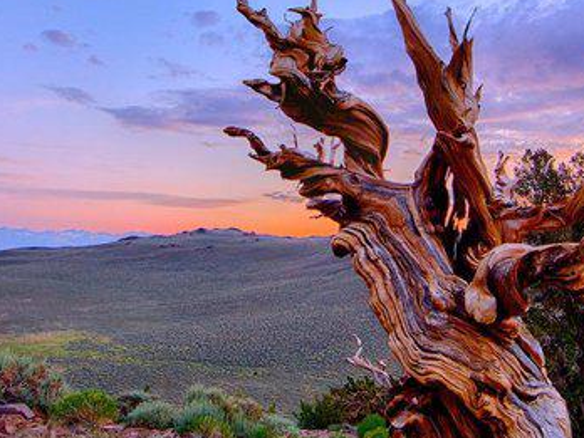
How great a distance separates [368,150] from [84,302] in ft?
166

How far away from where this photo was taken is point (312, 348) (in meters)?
32.6

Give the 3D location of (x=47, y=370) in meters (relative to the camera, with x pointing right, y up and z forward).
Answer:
(-2.79, -1.73, 7.79)

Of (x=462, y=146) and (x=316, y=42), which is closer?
(x=462, y=146)

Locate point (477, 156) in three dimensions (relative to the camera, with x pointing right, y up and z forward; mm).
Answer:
(1967, 655, 6447)

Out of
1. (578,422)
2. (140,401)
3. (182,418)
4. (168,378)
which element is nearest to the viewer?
(182,418)

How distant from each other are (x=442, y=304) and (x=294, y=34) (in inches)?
143

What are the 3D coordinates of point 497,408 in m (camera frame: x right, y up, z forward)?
(1.97, -1.80, 5.95)

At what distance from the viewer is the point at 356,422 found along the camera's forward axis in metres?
11.8

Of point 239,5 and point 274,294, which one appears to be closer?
point 239,5

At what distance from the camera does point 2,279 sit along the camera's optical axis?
68150 millimetres

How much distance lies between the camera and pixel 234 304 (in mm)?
53017

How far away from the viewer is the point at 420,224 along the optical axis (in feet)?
23.1

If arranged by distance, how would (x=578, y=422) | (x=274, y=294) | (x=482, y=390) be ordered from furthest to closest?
(x=274, y=294) → (x=578, y=422) → (x=482, y=390)

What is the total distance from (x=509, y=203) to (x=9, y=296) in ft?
184

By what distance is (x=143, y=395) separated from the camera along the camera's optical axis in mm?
8863

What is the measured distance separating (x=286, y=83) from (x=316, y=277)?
59512mm

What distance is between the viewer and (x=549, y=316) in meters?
11.2

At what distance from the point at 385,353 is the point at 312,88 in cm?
2496

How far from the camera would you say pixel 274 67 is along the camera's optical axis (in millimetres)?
7349

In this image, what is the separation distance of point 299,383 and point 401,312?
18.3 metres

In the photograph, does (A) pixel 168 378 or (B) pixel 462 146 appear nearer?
(B) pixel 462 146

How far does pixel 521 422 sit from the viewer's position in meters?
6.00
